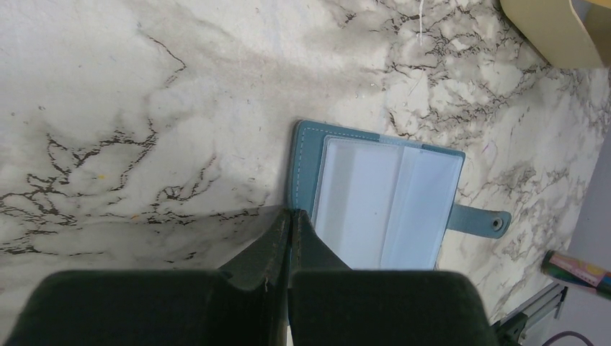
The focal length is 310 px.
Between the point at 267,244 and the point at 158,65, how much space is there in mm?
71

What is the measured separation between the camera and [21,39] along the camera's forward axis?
8.5cm

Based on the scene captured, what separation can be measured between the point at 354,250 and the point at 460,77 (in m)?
0.14

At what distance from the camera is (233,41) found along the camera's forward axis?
11.9 centimetres

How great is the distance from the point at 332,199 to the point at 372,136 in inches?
1.67

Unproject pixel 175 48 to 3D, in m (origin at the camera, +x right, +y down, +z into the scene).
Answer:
(-0.046, -0.045, 0.108)

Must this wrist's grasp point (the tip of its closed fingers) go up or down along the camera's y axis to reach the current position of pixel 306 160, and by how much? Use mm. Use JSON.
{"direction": "up", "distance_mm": 27}

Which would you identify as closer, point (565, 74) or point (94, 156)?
point (94, 156)

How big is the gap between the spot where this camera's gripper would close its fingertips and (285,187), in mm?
14

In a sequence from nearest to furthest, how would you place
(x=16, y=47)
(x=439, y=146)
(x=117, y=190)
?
1. (x=16, y=47)
2. (x=117, y=190)
3. (x=439, y=146)

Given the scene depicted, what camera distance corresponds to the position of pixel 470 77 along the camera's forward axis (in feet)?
0.74

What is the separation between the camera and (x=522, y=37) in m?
0.26

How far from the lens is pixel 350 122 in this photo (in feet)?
0.55

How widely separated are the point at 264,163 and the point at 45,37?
8.4cm

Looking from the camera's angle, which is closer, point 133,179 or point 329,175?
point 133,179

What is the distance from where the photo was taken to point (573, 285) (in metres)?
0.47

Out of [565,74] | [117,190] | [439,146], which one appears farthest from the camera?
[565,74]

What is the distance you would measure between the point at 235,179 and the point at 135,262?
1.96 inches

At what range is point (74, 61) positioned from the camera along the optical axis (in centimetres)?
9.3

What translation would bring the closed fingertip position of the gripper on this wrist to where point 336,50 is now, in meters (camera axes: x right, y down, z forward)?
(0.021, -0.079, 0.000)

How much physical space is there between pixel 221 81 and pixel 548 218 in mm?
516

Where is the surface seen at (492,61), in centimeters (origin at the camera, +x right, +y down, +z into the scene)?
(14.3, -8.9, 24.0)

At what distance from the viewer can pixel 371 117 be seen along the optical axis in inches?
6.89

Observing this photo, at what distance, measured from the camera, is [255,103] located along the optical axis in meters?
0.13

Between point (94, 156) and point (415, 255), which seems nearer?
point (94, 156)

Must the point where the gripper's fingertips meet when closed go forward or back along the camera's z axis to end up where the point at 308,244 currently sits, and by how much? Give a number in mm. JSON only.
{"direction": "back", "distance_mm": 51}

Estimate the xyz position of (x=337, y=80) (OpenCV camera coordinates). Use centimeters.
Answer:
(1.4, -4.8, 15.4)
